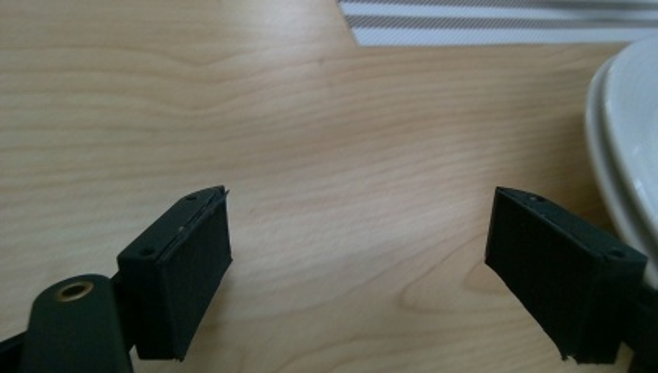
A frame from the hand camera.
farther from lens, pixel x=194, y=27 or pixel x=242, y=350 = Pixel x=194, y=27.
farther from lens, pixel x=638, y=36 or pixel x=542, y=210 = Pixel x=638, y=36.
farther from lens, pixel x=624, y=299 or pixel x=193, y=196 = Pixel x=193, y=196.
